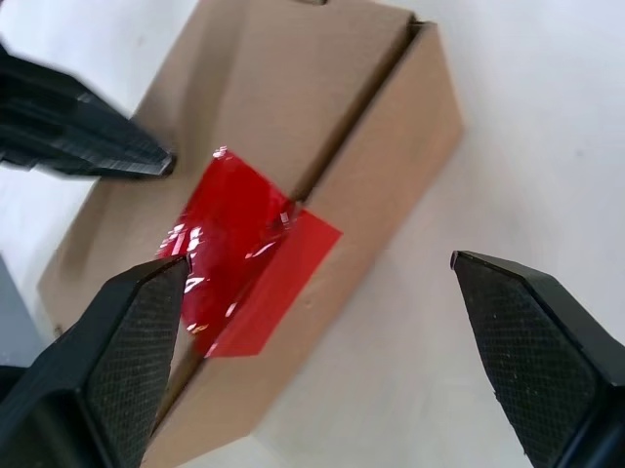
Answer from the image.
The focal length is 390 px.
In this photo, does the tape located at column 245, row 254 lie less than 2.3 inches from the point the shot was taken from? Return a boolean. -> False
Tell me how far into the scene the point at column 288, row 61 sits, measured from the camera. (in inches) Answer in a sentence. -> The z-distance from the camera to the point at column 288, row 61 is 4.3 inches.
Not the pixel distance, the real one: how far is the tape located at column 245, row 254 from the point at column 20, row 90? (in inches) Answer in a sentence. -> Measured point to point, the tape located at column 245, row 254 and the point at column 20, row 90 are 3.3 inches apart.
